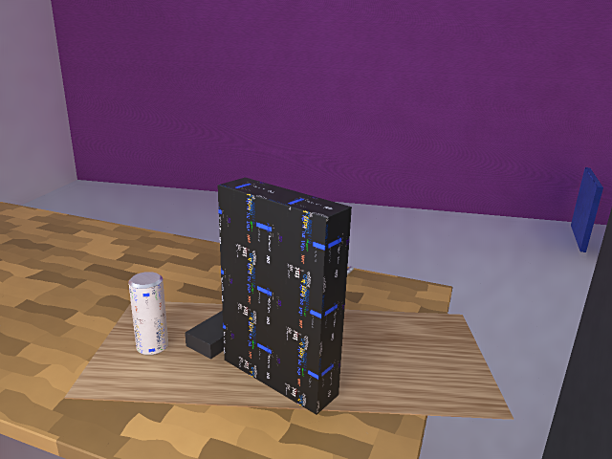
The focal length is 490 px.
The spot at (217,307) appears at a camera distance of 97.8 centimetres.
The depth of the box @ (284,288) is 68.0 centimetres.
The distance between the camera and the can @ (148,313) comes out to 79.6 centimetres.
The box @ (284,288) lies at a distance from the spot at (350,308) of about 34.4 centimetres.
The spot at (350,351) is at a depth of 85.8 centimetres.
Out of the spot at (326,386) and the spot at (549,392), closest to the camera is the spot at (326,386).
